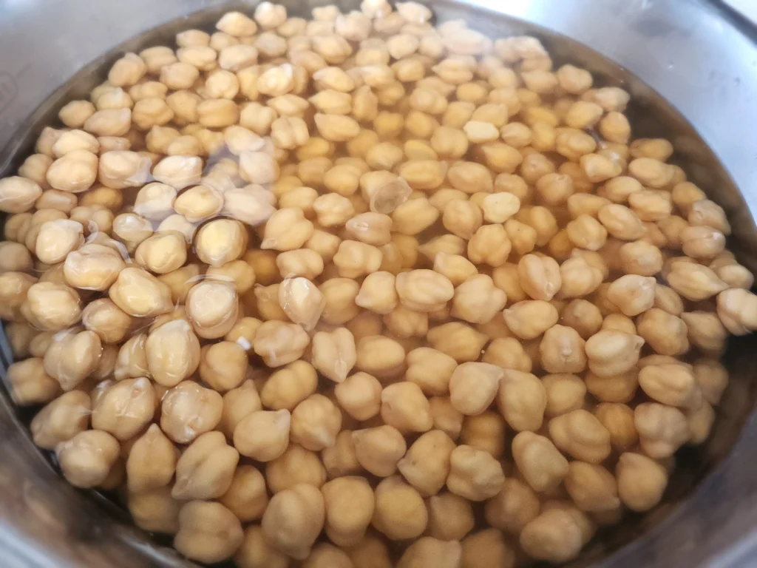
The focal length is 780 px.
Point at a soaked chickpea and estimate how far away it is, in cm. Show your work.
Location: (189, 411)
Opposite edges: (161, 429), (218, 393)
Span in pixels = √((218 - 161)² + (429 - 393)²) = 67 px
Real span ≈ 1.3 cm
Distance = focal length × real span / span in pixels = 780 × 1.3 / 67 = 15.1 cm
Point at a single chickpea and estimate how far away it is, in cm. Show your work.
Location: (294, 521)
Opposite edges: (283, 552), (307, 484)
Span in pixels = √((307 - 283)² + (552 - 484)²) = 72 px
Real span ≈ 1.3 cm
Distance = focal length × real span / span in pixels = 780 × 1.3 / 72 = 14.1 cm
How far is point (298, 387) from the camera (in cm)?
15.5
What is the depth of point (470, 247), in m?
0.173
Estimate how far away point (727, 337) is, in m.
0.167
